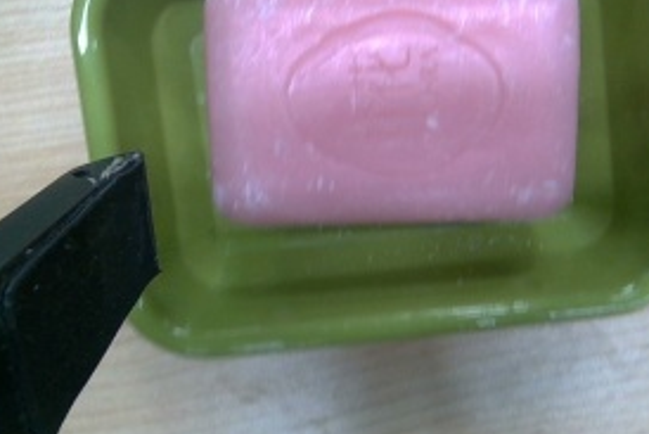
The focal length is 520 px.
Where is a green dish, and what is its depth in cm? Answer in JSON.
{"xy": [259, 288], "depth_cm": 13.3}
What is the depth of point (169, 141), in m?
0.130
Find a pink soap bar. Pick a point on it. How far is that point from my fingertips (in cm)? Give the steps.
Where the fingertips would meet: pixel (399, 170), depth: about 11.2 cm
Pink soap bar: pixel (392, 74), depth: about 10.2 cm
Ahead = object depth - fingertip depth = 10.2 - 11.2 = -1.0 cm
Right of the fingertips: about -0.2 cm
Down from the fingertips: about -1.9 cm
Total distance = sqrt(ahead^2 + right^2 + down^2) = sqrt((-1.0)^2 + (-0.2)^2 + (-1.9)^2) = 2.2 cm
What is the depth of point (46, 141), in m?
0.145
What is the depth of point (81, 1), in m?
0.108
